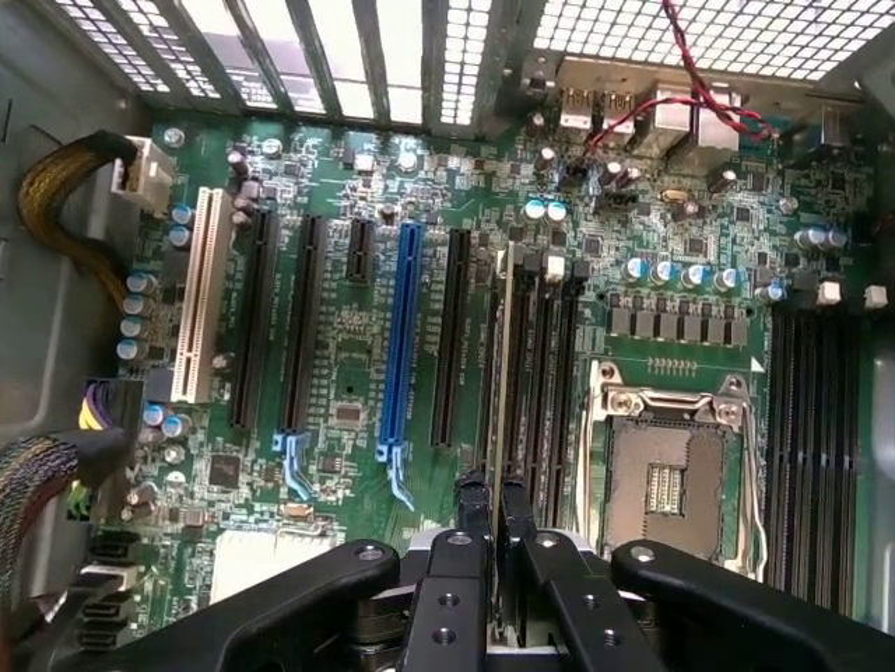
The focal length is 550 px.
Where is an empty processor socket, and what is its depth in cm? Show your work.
Pixel: (669, 476)
Endpoints: (609, 485), (721, 491)
Span in pixels = √((721 − 609)² + (491 − 485)²) = 112 px
Actual span ≈ 4.8 cm
Distance from the camera = focal length × actual span ÷ span in pixels = 550 × 4.8 ÷ 112 = 23.6 cm
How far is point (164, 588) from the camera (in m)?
0.219
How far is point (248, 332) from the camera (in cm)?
22.0
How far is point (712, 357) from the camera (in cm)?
23.6
